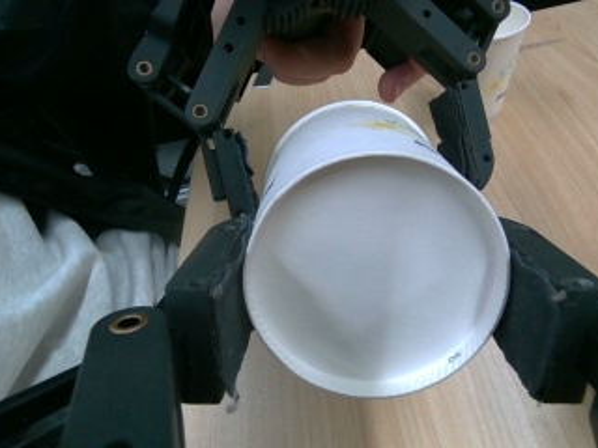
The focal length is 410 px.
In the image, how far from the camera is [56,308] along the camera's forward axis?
250 mm

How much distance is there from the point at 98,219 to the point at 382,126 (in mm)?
305

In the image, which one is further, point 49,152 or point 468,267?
point 49,152

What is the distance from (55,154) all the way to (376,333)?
328mm

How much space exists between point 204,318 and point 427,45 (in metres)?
0.130

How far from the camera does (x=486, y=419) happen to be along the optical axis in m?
0.199

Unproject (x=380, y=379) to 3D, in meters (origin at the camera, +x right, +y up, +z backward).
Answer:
(0.017, -0.033, -0.085)

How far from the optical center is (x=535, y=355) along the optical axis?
0.072m

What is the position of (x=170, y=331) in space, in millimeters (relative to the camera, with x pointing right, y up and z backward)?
(-22, -19, -73)

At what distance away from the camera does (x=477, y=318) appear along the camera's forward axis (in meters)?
0.081

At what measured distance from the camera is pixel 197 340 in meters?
0.073

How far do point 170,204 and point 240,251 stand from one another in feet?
1.022

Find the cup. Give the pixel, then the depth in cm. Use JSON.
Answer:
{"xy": [372, 271], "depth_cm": 8.0}

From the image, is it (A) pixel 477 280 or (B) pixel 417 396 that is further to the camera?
(B) pixel 417 396

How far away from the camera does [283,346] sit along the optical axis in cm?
8.5

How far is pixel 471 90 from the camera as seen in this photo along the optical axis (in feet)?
0.479

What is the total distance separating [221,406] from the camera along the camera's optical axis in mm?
239

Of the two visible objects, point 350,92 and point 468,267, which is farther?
point 350,92
